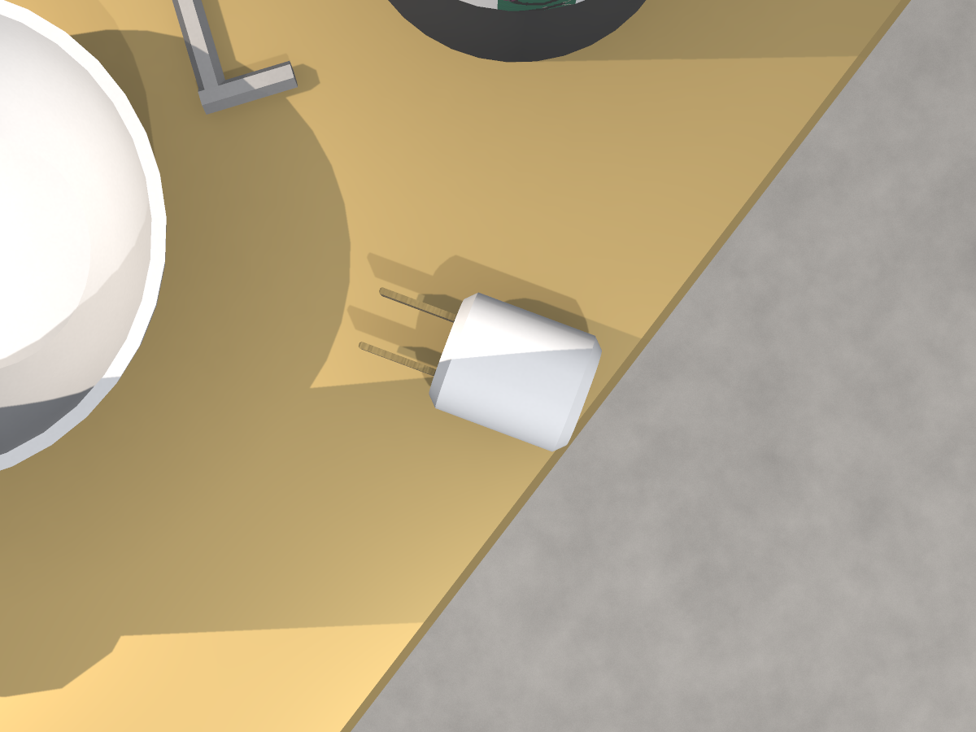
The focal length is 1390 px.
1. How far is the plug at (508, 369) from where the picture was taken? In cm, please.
29.4 centimetres
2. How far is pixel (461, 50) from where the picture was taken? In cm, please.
31.8 centimetres
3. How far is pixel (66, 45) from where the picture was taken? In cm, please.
28.3 centimetres
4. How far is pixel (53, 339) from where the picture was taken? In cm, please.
31.2 centimetres
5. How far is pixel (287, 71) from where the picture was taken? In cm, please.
31.3 centimetres
